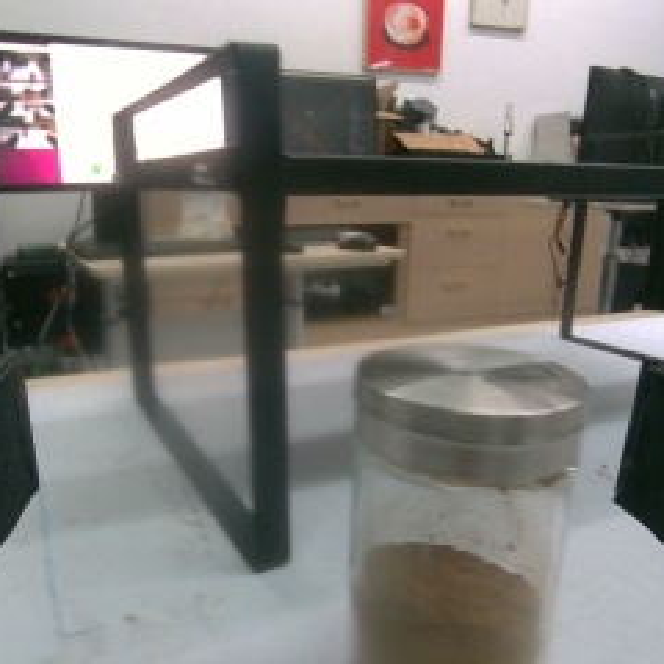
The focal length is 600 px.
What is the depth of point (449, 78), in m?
3.24
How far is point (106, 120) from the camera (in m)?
1.47
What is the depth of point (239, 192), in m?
0.19
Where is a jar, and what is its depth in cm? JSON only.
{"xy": [466, 504], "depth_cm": 11.7}
